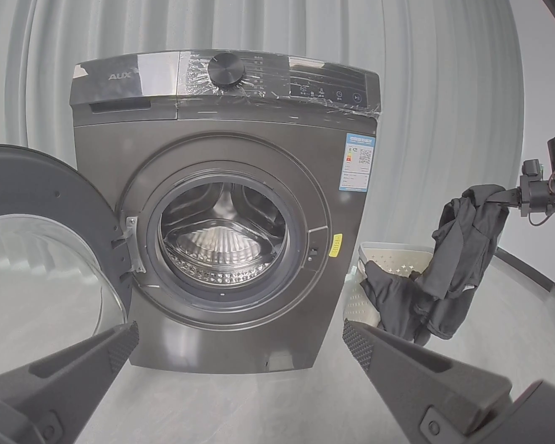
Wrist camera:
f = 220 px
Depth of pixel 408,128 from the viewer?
992 mm

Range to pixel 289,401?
552 mm

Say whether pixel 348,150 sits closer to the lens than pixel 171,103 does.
no

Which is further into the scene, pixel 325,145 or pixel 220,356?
pixel 220,356

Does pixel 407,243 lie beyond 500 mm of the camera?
yes

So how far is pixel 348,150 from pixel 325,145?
50 mm

